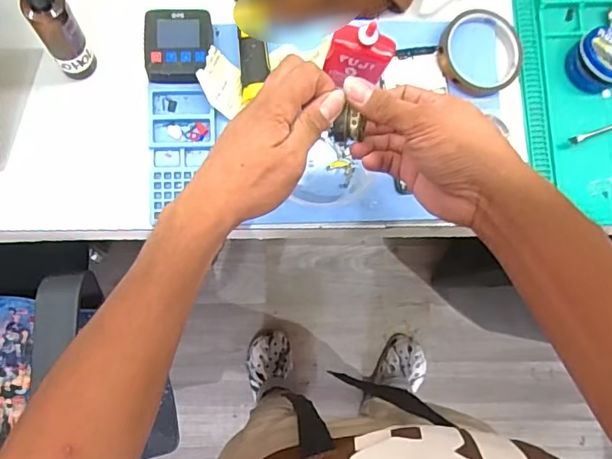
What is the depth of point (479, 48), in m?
0.522
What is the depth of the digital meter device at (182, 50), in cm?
51.2
